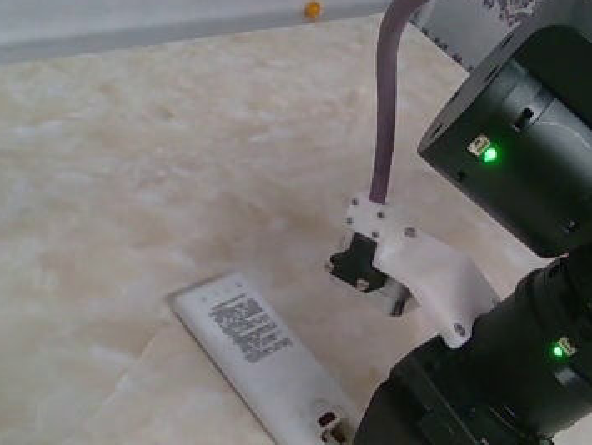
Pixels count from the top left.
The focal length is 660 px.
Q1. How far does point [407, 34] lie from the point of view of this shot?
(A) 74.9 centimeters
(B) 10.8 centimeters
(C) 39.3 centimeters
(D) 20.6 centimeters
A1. A

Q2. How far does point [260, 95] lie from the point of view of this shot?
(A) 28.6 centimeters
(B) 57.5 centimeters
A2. B

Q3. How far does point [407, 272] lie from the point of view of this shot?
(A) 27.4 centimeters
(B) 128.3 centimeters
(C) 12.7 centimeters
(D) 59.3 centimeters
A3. A

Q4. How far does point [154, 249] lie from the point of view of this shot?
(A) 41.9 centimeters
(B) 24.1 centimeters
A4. A

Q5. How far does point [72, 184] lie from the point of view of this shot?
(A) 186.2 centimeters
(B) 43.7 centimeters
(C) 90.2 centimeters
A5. B

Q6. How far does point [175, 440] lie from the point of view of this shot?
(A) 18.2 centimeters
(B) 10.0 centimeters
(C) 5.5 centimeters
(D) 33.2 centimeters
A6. D

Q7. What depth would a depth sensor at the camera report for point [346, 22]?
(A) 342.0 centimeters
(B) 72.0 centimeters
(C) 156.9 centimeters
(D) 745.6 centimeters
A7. B

